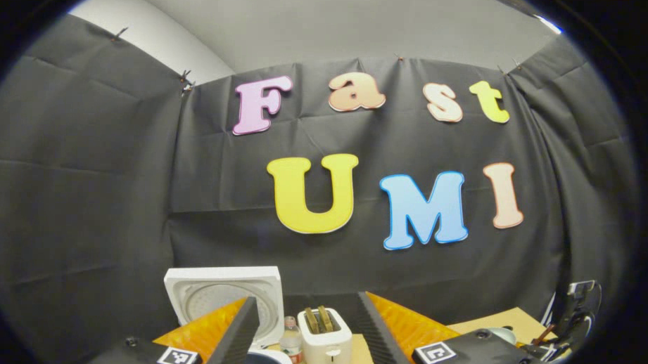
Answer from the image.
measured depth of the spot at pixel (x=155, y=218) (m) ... 0.786
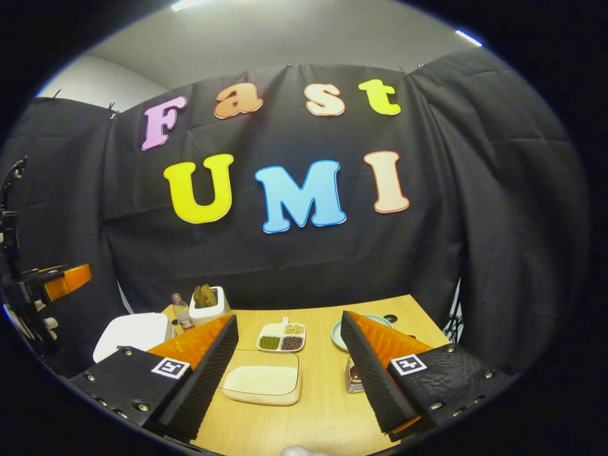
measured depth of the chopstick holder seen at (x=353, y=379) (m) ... 0.315
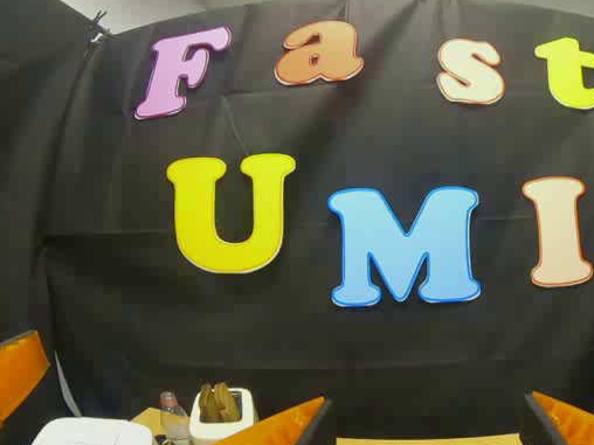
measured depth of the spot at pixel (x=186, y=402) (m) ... 0.914
